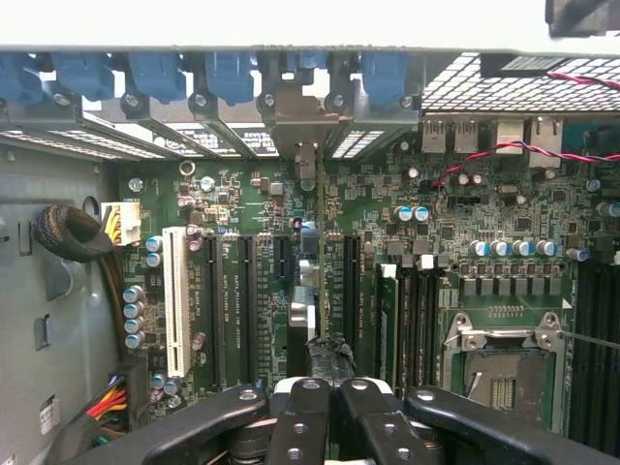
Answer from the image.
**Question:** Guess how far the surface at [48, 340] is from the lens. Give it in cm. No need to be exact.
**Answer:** About 17 cm

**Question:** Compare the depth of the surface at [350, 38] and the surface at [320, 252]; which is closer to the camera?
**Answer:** The surface at [350, 38]

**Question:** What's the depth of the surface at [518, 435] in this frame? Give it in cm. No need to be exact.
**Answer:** About 8 cm

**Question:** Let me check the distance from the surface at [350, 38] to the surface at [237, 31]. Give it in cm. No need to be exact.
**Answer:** About 2 cm

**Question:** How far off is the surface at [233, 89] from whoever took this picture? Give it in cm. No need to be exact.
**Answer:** About 10 cm

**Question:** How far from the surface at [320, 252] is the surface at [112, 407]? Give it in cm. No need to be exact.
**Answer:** About 14 cm

